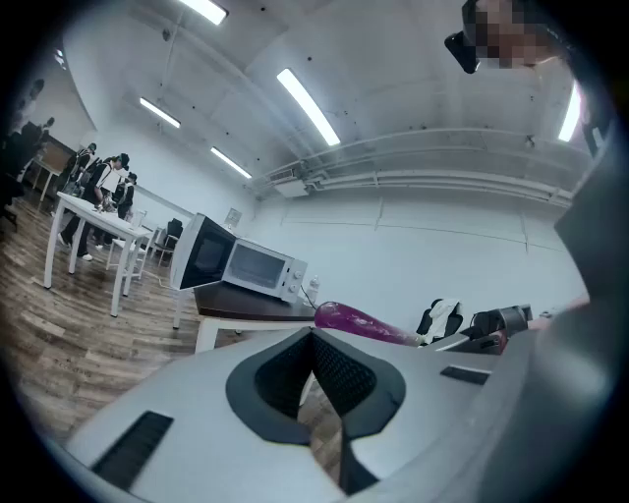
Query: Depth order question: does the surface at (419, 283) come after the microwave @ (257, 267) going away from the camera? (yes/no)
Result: Yes
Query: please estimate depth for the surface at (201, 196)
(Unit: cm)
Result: About 353.6cm
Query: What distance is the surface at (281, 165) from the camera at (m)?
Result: About 3.558m
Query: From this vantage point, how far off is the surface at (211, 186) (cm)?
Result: About 369.6cm
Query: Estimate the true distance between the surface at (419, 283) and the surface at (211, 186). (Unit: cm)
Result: About 546.7cm
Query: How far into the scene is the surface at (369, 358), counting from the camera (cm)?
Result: About 6.1cm
